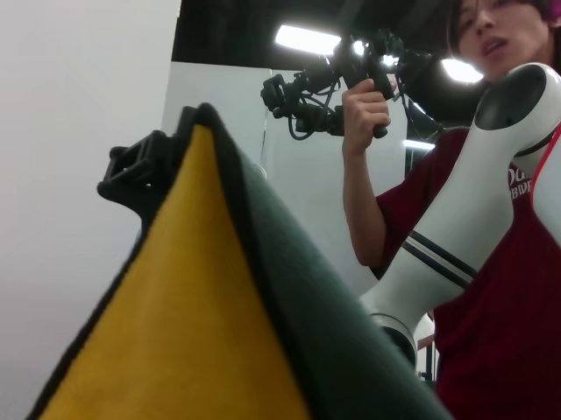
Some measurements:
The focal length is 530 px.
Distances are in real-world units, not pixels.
Q: Distance of pixel <517, 357> relative to pixel <390, 161>? Tell me briefly.
A: 808 mm
Q: Distance of pixel <137, 86> from the lens? Tell me briefly.
A: Estimated at 807 mm.
Q: Could you estimate how much farther pixel <188, 53> is from the camera than pixel <24, 102>? Tell me briefly.
A: Roughly 2664 mm.
Q: Work out whether pixel <85, 241> or pixel <248, 139> is the more distant one. Answer in a sentence.
A: Pixel <248, 139> is more distant.
Q: What's the straight distance from pixel <85, 241> over to pixel <248, 139>? Tell me briefly.
A: Best guess: 780 mm.
